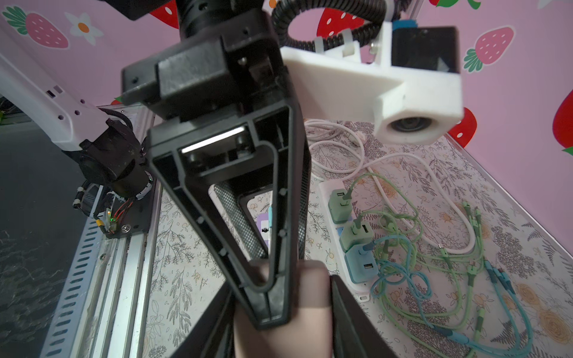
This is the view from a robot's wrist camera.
[request] Please estimate how far the light teal plug at (339, 204) lies ahead of the gripper tips along its pointing axis. (in metres)
[reply] about 0.213 metres
[request] What's the left-right separation from the fingertips to the light teal plug at (339, 204) (metres)?
[reply] right 0.089 metres
